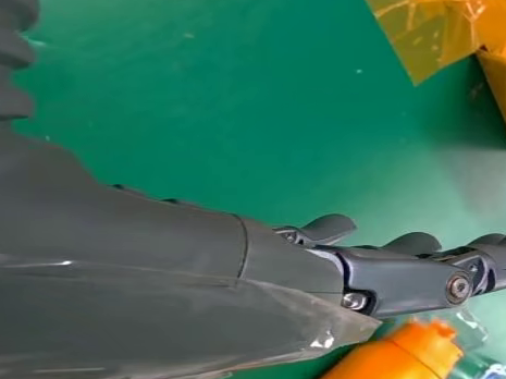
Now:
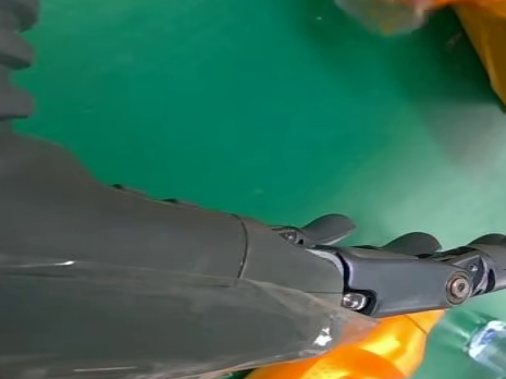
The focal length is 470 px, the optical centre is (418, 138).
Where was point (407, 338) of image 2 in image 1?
out of view
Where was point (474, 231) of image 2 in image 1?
hidden
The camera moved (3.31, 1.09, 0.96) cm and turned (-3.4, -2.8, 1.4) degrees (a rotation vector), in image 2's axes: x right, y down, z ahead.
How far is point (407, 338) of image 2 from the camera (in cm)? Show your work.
Match in image 1: out of view, so can't triangulate
Depth by eye ≈ 30.4 cm
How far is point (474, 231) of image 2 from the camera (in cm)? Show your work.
Match in image 1: hidden, so can't triangulate
Depth by eye ≈ 40.0 cm
